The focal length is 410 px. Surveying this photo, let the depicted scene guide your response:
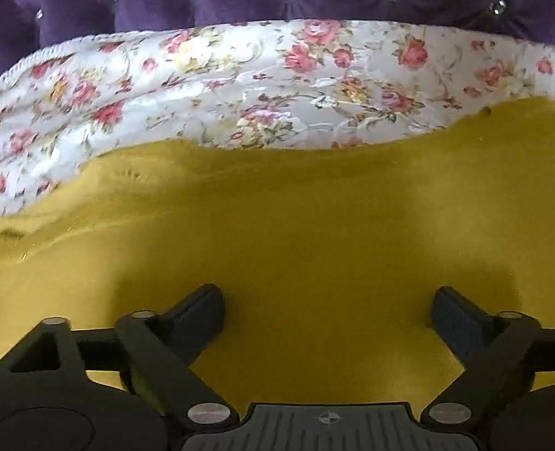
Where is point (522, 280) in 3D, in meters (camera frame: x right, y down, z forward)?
(0.106, 0.025, 0.154)

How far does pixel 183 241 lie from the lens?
175 millimetres

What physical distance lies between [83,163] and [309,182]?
0.144 m

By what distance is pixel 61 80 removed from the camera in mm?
301

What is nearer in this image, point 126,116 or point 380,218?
point 380,218

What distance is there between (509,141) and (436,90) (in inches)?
3.12

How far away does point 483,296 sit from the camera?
0.152 metres

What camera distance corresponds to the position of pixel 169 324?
11.4cm

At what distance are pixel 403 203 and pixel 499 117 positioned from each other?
0.359 feet

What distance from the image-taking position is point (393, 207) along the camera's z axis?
0.599ft

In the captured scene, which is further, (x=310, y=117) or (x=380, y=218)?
(x=310, y=117)

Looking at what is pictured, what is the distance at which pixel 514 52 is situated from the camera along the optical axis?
256 millimetres

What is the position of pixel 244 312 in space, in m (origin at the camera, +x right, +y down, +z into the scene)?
(-0.013, 0.033, 0.154)

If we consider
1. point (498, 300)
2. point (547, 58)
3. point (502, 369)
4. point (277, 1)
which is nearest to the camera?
point (502, 369)

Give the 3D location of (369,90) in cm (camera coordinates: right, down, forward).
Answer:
(6.1, -9.1, 26.1)

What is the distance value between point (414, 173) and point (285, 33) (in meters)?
0.157

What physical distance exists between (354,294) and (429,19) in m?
0.268

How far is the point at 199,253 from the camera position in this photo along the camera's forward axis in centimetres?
17.1

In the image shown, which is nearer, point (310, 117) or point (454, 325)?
point (454, 325)

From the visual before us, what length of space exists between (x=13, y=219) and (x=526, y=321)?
0.237 metres

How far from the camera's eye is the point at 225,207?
18.7cm

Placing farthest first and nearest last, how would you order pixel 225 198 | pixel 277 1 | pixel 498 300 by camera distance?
pixel 277 1 > pixel 225 198 > pixel 498 300

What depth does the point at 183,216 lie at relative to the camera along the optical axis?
0.184 meters
